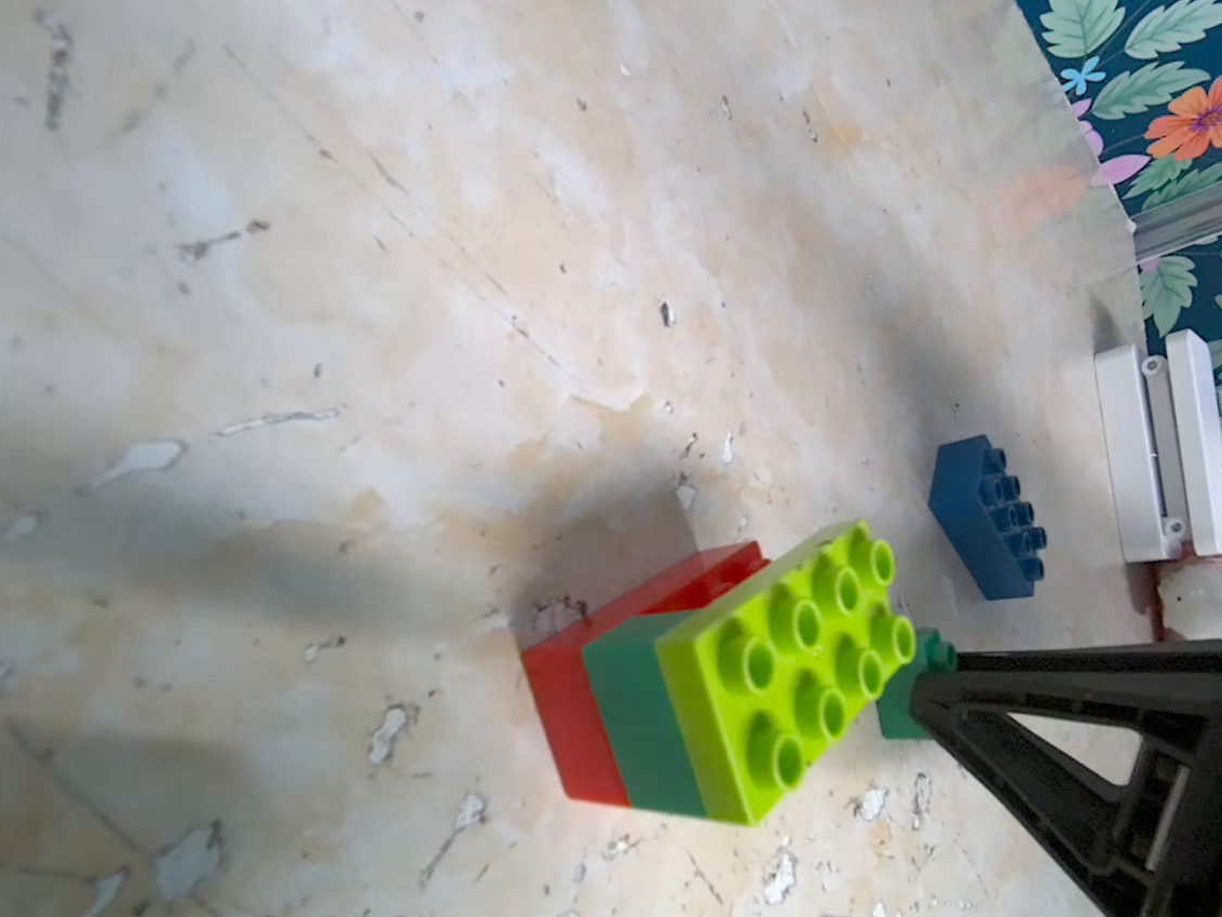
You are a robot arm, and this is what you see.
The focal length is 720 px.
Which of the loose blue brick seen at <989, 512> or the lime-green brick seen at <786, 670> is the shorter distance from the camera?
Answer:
the lime-green brick
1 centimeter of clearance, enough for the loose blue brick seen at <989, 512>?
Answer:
no
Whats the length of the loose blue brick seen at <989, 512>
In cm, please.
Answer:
7.3 centimeters
